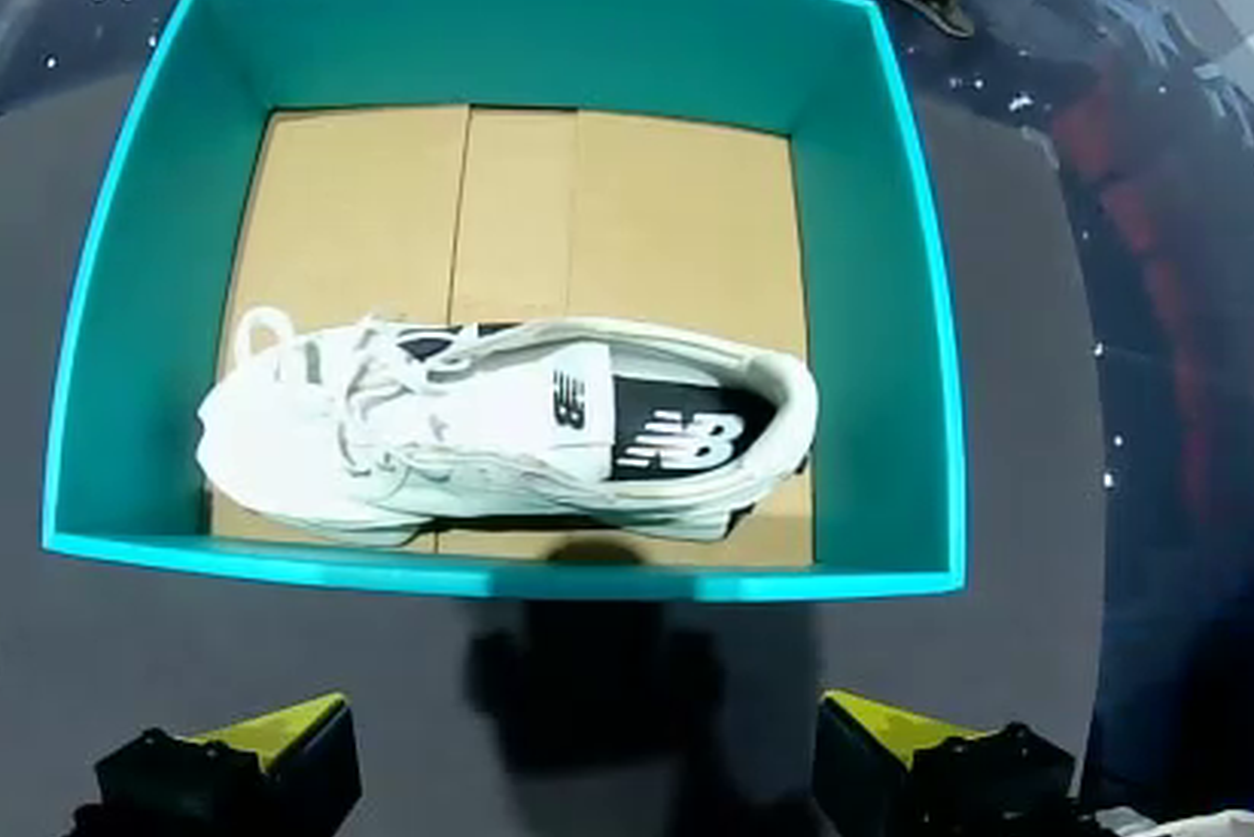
Operator: Would someone who claims the white sneaker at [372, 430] lies left of the image centre be mistaken?
Robot: No.
Operator: Of the two upright gridlines in a rule-of-thirds overlay, which one, right or left, is more distant from the white sneaker?
Robot: Right.
